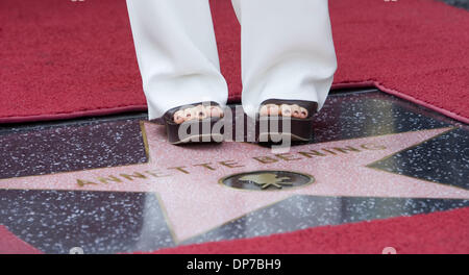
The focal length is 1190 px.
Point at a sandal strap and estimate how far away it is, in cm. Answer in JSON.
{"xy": [292, 101], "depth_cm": 189.7}
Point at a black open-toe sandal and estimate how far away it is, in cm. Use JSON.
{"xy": [194, 123], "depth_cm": 187.6}
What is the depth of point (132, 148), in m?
1.898
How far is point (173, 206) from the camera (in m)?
1.641
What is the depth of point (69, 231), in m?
1.578
